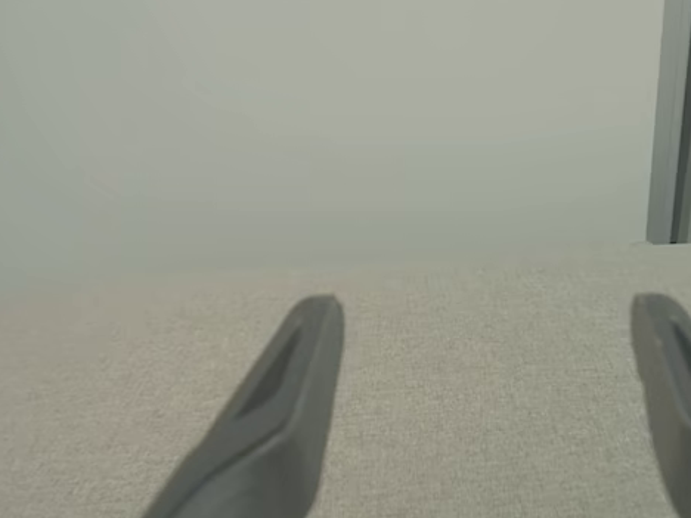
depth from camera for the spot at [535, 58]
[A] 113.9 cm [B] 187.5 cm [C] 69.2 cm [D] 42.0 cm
C

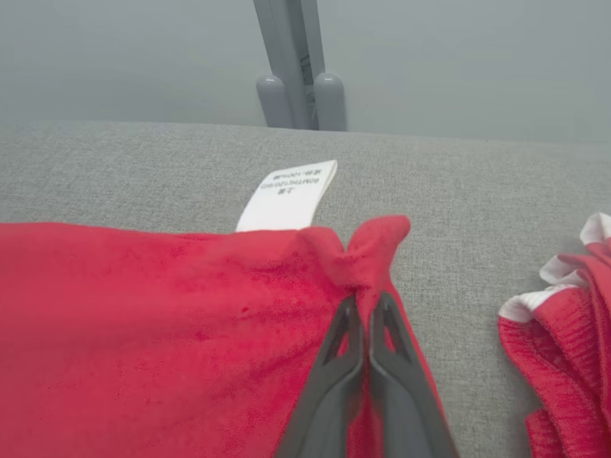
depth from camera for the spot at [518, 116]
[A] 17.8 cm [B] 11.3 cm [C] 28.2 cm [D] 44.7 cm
D

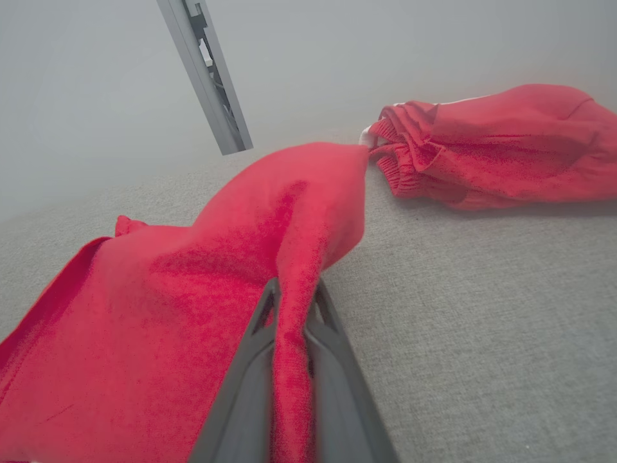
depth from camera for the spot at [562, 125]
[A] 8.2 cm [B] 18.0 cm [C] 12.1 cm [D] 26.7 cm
B

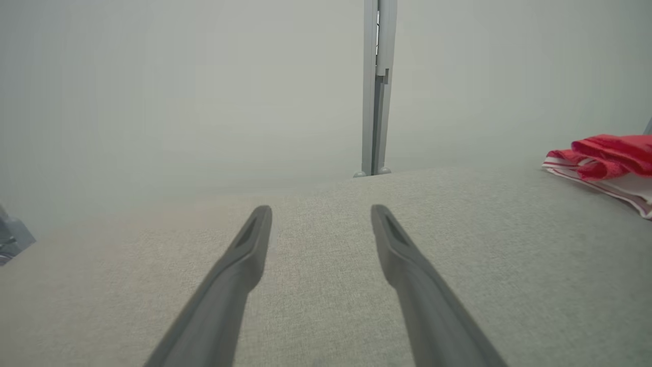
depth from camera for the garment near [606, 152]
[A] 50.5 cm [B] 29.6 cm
B

